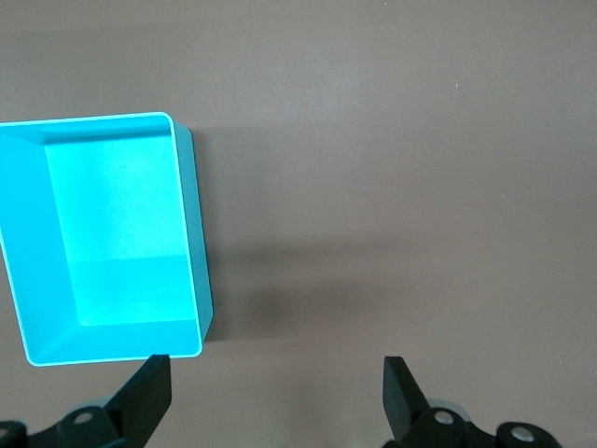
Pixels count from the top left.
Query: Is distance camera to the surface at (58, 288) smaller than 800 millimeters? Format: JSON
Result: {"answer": true}
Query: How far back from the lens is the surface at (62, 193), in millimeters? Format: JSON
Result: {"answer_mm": 540}
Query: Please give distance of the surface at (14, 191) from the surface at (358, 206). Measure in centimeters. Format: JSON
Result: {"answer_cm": 46.8}
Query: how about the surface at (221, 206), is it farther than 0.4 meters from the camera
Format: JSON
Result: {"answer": true}
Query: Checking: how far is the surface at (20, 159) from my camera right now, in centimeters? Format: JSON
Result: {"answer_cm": 48.0}
